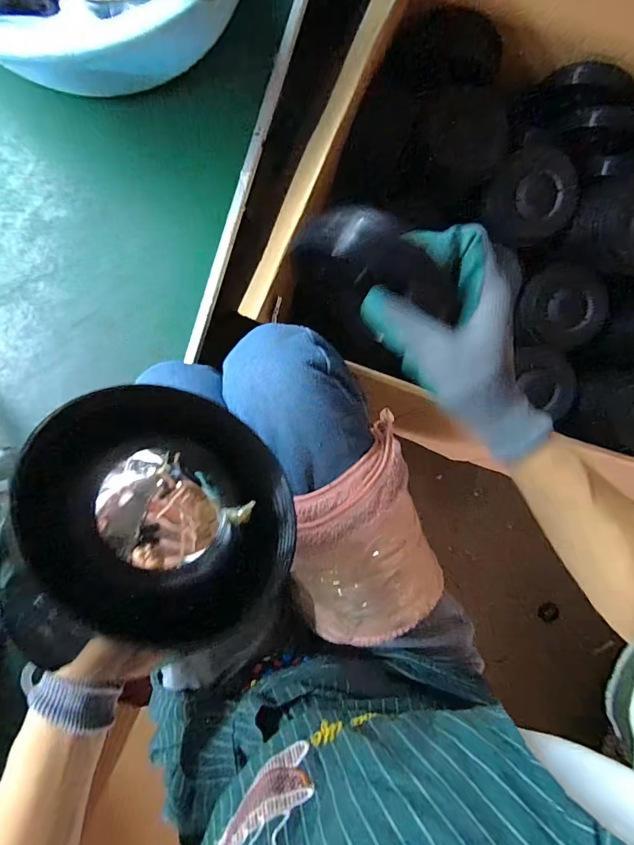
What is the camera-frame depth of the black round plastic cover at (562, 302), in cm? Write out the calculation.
Edges: (516, 308), (608, 307)
True span across the line of sight: about 13.4 cm
Apparent span = sqrt((608 - 516)^2 + (308 - 307)^2) = 92 px
Focal length: about 430 px
Depth = focal length * true span / apparent span = 430 * 13.4 / 92 = 62.6 cm
